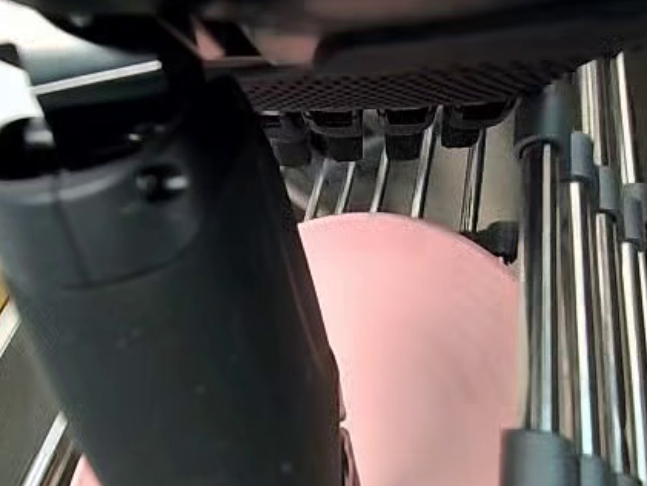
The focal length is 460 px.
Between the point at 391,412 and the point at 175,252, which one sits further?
the point at 391,412

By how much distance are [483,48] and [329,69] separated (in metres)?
0.020

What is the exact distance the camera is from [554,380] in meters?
0.078

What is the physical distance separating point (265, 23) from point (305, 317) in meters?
0.038

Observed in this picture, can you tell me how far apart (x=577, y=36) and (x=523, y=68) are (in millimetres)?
16

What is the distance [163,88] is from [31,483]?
0.252m

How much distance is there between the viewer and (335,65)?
0.200ft

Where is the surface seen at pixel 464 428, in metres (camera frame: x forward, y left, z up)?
(0.154, -0.047, -0.062)

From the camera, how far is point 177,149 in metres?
0.051

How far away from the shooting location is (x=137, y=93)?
0.174ft

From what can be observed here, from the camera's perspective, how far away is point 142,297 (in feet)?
0.173

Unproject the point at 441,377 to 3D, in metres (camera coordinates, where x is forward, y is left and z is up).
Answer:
(0.164, -0.042, -0.048)

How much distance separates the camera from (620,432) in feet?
0.265

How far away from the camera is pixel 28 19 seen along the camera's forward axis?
5.1cm

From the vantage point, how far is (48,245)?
1.93 inches

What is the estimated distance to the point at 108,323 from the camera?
0.054 metres

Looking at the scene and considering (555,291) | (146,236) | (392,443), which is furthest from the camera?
(392,443)

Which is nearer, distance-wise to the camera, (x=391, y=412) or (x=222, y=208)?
(x=222, y=208)

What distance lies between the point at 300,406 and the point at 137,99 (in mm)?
43

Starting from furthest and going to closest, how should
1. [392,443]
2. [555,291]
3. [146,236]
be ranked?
1. [392,443]
2. [555,291]
3. [146,236]

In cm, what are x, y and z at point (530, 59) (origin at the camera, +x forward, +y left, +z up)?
(6.0, -2.7, 2.4)

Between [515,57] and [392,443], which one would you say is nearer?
[515,57]
